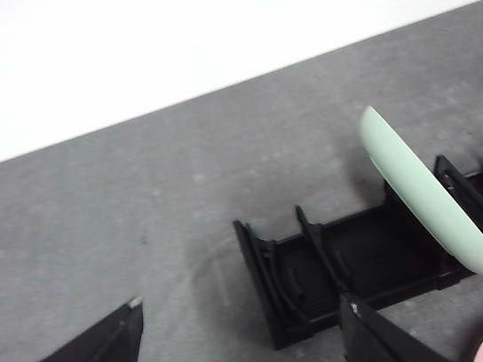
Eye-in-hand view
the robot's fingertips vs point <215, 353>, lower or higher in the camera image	Higher.
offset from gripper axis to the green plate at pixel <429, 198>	14.1 cm to the right; 2.6 cm down.
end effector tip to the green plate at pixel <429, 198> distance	23.4 cm.
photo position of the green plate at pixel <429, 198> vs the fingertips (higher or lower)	Higher.
